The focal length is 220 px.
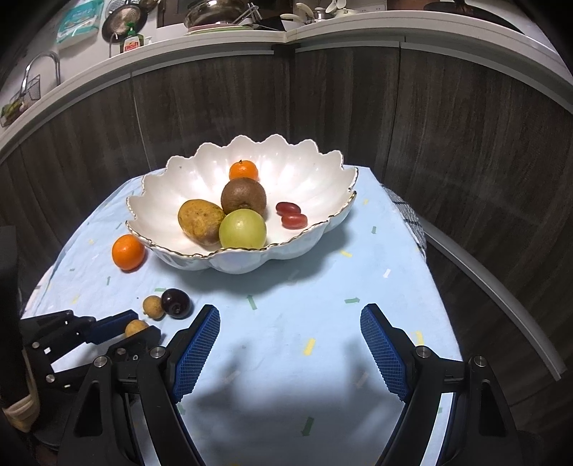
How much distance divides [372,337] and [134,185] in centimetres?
50.8

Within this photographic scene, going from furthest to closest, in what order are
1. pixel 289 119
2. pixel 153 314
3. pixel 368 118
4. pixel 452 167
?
pixel 289 119 → pixel 368 118 → pixel 452 167 → pixel 153 314

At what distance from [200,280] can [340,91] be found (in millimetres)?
471

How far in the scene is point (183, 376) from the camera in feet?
0.216

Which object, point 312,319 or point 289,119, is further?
point 289,119

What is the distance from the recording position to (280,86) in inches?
20.88

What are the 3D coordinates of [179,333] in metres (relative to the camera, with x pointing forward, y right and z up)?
(0.084, -0.048, -0.038)

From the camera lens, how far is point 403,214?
0.290 metres

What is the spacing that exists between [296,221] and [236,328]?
134mm

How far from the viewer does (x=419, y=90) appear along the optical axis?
0.809ft

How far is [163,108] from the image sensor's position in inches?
16.19

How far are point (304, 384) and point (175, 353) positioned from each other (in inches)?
4.02

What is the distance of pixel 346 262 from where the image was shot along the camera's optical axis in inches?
8.74

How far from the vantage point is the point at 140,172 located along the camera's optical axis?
18.84 inches

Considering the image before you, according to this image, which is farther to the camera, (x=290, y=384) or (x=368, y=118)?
(x=368, y=118)

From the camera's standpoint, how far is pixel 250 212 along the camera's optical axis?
0.204 meters

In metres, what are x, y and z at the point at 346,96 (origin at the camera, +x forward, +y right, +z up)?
(0.391, 0.124, 0.328)

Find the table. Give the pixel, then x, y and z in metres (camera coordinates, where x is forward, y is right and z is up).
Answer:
(394, 287), at (0.193, 0.101, -0.039)

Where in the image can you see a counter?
[215,39]
